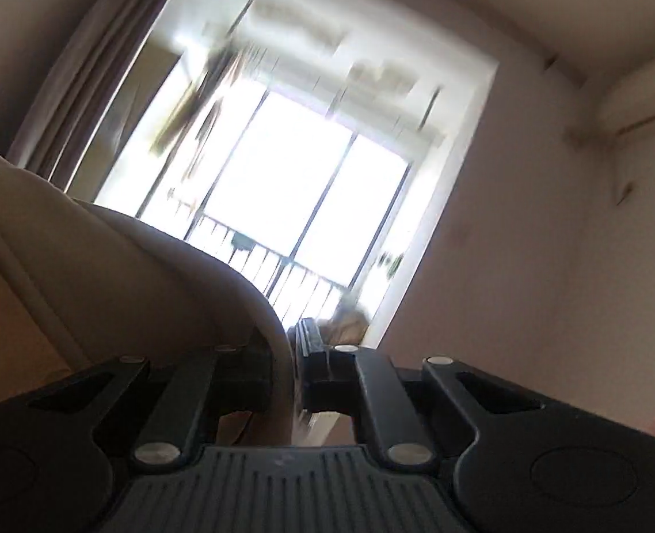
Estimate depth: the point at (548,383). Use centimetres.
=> Maybe 169.3 centimetres.
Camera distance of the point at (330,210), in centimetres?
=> I'd say 352.9 centimetres.
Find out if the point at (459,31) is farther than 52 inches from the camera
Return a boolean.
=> true
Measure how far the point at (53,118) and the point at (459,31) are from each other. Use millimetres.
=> It comes to 2027 millimetres.
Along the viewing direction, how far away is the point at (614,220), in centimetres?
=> The point at (614,220) sits about 172.4 centimetres away.
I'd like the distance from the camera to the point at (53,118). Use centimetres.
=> Looks like 147.2 centimetres.
